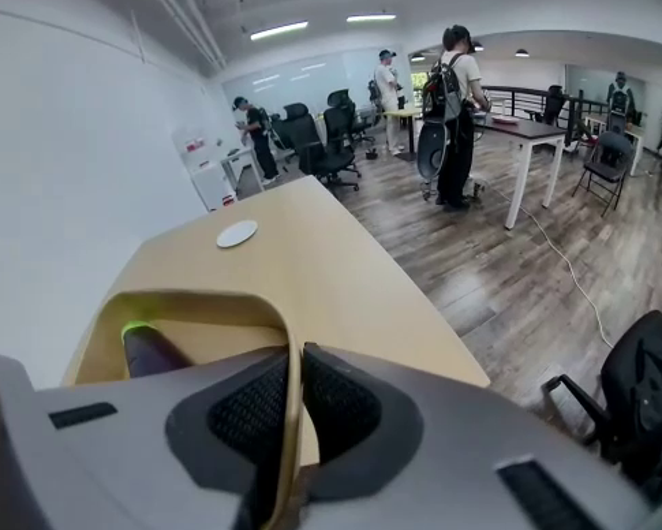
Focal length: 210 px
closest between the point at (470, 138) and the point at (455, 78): The point at (455, 78)
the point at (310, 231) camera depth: 57.3 cm
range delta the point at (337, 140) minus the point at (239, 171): -182.2 cm
